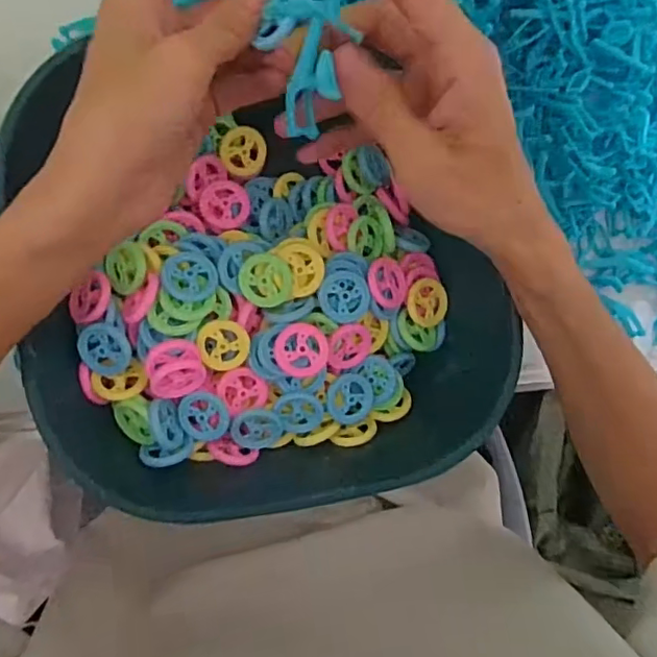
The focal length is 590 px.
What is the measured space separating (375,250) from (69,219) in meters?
0.19

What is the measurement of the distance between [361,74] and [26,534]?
452mm

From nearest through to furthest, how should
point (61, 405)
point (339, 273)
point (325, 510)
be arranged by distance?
1. point (61, 405)
2. point (339, 273)
3. point (325, 510)

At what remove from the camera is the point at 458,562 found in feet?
1.25

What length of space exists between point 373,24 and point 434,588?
320 mm

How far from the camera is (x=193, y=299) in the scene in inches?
12.49

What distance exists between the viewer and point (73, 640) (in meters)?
0.31

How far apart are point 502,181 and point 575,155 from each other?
172 mm

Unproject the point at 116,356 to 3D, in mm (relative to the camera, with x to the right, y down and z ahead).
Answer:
(-113, 15, 313)

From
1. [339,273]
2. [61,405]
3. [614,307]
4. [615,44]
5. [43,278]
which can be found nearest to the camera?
[43,278]

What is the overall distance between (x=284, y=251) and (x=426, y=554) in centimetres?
22.4

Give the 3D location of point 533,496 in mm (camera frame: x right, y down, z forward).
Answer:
(237, 195, 680)

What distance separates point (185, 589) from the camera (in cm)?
37.1

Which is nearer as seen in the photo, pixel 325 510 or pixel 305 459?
pixel 305 459

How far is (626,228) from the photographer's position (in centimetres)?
41.6

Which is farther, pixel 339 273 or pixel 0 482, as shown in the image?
pixel 0 482

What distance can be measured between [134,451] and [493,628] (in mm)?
229

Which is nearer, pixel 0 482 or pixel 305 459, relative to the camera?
pixel 305 459

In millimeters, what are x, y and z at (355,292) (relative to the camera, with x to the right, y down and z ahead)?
(15, -21, 336)

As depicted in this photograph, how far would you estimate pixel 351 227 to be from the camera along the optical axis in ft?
1.15

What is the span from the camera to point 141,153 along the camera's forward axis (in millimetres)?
227

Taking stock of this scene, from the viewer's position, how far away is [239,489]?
1.121 ft

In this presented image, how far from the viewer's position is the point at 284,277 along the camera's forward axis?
0.32 m
